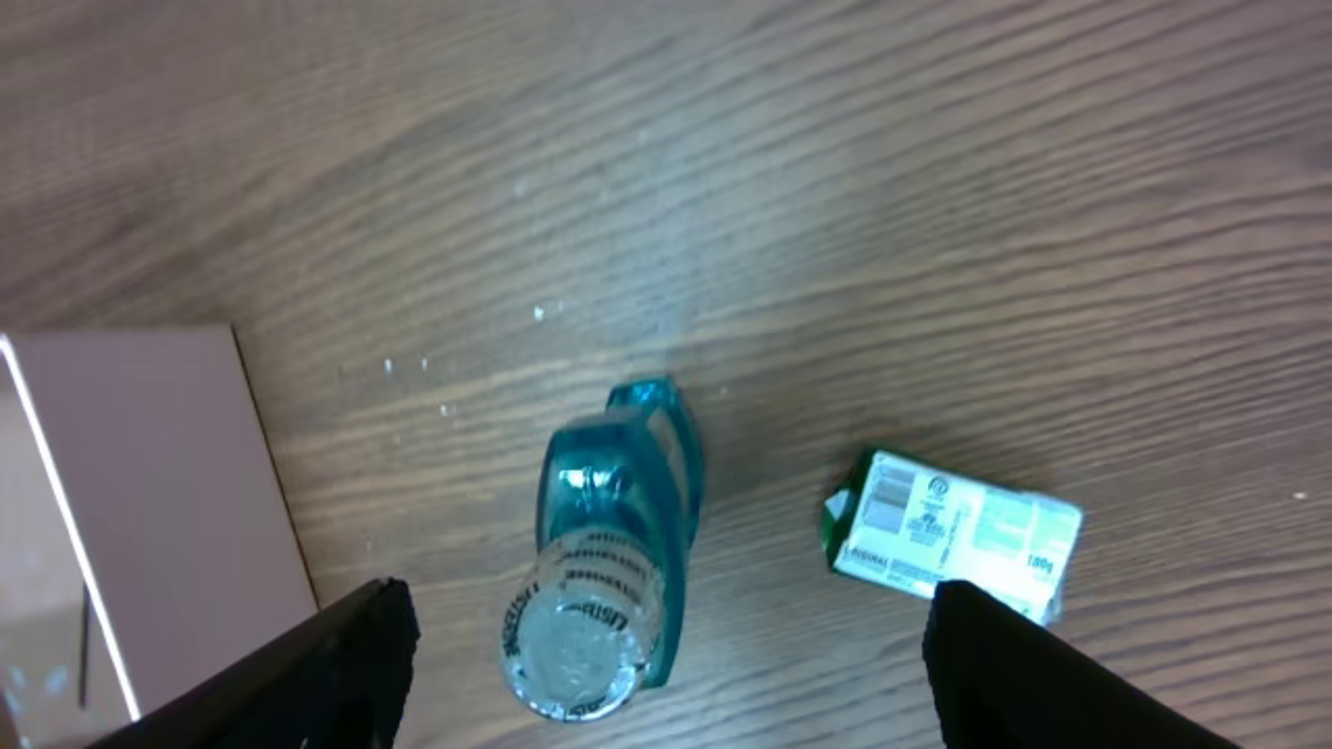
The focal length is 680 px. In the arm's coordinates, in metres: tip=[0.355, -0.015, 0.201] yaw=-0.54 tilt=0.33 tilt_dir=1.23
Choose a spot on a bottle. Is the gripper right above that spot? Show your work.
Bottle: pixel (594, 616)
Going straight down, the gripper lands at: (694, 402)
Offset right in the picture ≈ -0.014 m
Offset up in the picture ≈ -0.017 m
Picture right, in the arm's axes = (cos(yaw), sin(yaw)) = (cos(-0.54), sin(-0.54)) = (0.858, -0.514)
Picture up, in the arm's axes = (-sin(yaw), cos(yaw)) = (0.514, 0.858)
Move = offset right · picture right + offset up · picture up = -0.014 · (0.858, -0.514) + (-0.017) · (0.514, 0.858) = (-0.021, -0.007) m
New position = tip + move = (0.355, -0.015) + (-0.021, -0.007) = (0.334, -0.022) m
Distance to move = √((-0.021)² + (-0.007)²) = 0.022 m
Lined up (within 0.02 m)? 0.022 ≥ 0.02, so no
